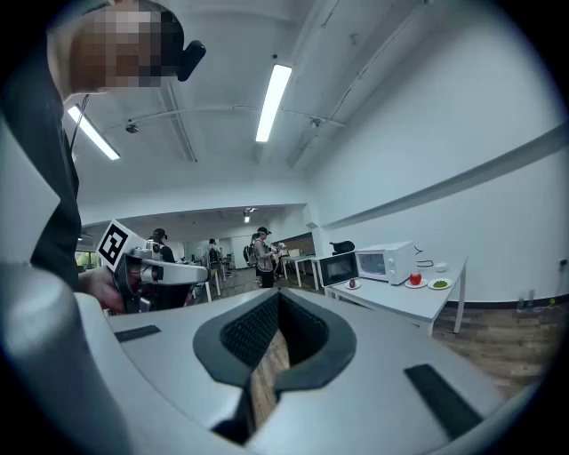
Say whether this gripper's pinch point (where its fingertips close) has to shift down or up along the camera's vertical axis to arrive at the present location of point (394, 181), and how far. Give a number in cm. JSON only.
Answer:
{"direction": "up", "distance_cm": 64.9}

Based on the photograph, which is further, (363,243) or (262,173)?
(262,173)

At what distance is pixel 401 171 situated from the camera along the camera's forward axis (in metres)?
1.345

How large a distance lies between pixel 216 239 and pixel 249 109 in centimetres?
446.3

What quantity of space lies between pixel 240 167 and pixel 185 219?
3.287 meters

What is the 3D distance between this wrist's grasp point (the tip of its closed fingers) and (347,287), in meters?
1.077

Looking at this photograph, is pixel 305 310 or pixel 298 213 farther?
pixel 298 213

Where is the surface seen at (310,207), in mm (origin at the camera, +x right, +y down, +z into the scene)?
(722, -467, 3426)

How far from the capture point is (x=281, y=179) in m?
3.363

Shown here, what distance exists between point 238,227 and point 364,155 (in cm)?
466.4

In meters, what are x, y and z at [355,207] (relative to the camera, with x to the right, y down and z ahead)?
(1.299, -0.323, 2.235)

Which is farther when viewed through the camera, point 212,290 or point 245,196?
point 212,290

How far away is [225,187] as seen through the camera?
2899mm

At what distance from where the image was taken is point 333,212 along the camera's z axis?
9.224ft

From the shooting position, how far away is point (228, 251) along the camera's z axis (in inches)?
195.39

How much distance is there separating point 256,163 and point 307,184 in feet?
4.768

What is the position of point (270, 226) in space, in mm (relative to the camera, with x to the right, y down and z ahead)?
(-502, 29, 5481)

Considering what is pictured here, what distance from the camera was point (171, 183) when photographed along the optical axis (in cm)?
250.8

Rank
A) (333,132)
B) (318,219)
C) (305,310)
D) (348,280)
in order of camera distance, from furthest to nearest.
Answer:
(318,219) > (333,132) > (348,280) > (305,310)

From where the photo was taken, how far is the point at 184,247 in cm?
459.6

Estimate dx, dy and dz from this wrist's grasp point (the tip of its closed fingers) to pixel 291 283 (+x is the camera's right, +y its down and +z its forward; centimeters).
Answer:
(24.8, 166.4, 363.9)

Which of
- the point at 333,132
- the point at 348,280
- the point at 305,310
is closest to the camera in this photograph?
the point at 305,310

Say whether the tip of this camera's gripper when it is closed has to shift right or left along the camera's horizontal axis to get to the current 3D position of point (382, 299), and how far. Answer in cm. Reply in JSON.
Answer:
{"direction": "right", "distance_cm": 59.5}

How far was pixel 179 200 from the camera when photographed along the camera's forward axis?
2.530 metres

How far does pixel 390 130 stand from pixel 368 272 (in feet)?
6.206

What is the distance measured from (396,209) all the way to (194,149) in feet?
13.220

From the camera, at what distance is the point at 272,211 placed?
212.69 inches
